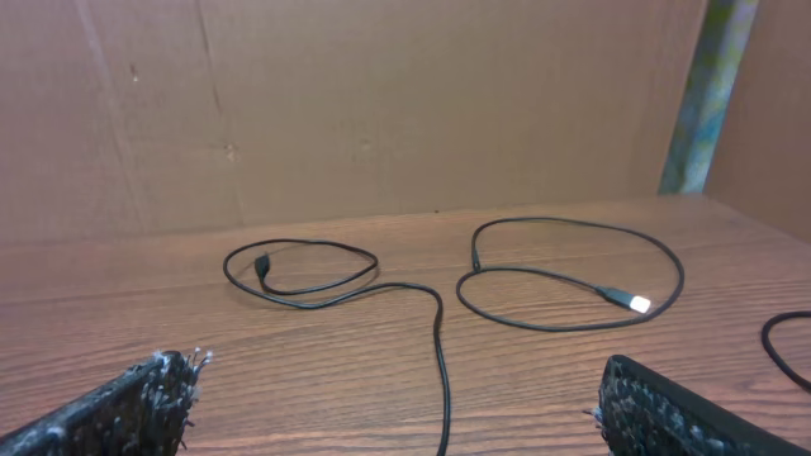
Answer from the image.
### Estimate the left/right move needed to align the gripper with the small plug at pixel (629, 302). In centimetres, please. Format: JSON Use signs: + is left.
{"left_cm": -22.5}

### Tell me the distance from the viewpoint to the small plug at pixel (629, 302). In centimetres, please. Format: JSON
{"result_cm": 40.8}

